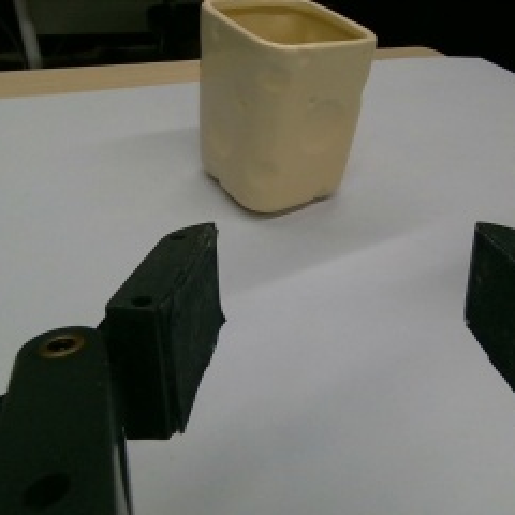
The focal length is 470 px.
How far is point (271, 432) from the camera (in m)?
0.194
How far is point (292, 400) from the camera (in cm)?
20.7
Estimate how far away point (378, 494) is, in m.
0.182
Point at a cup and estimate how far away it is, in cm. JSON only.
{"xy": [286, 50], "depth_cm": 22.9}
